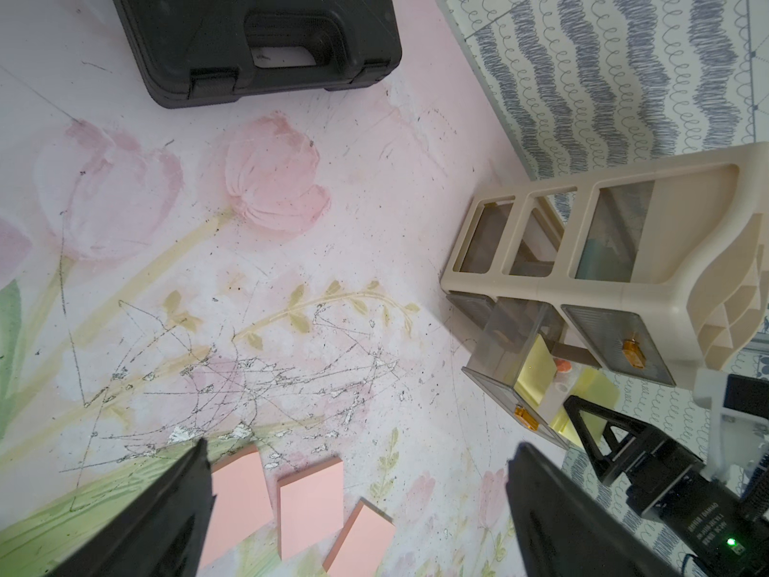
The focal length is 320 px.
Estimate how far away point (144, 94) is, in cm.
25.6
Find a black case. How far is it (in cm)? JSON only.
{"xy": [192, 39], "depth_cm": 21.8}
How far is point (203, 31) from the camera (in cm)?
22.1
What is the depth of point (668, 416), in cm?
73.6
